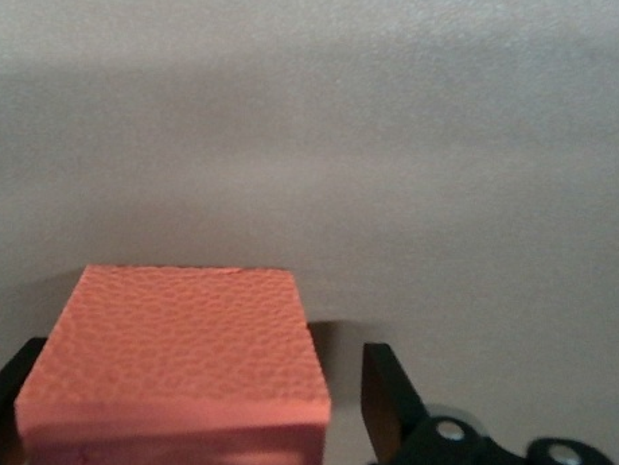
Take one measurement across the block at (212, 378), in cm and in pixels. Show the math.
Actual size ≈ 5.9 cm
Edge pixels: (28, 378), (322, 378)
Size in pixels = 322 − 28 = 294 px
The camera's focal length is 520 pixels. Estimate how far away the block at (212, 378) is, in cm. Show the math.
Depth = focal length × actual size ÷ size in pixels = 520 × 5.9 ÷ 294 = 10.4 cm
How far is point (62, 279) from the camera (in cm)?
14.9
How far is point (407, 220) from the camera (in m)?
0.151
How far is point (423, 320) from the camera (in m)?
0.159
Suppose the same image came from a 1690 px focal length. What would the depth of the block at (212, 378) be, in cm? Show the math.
Depth = focal length × actual size ÷ size in pixels = 1690 × 5.9 ÷ 294 = 33.9 cm
